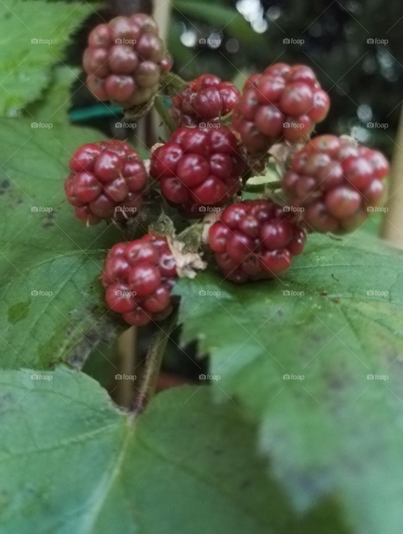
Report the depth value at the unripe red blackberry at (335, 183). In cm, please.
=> 11.2 cm
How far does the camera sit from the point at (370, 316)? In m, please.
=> 0.128 m
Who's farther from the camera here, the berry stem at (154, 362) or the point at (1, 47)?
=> The point at (1, 47)
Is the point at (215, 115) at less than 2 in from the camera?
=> Nope
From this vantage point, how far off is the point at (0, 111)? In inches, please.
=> 6.3 in
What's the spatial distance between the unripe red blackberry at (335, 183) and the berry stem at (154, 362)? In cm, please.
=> 5.0 cm
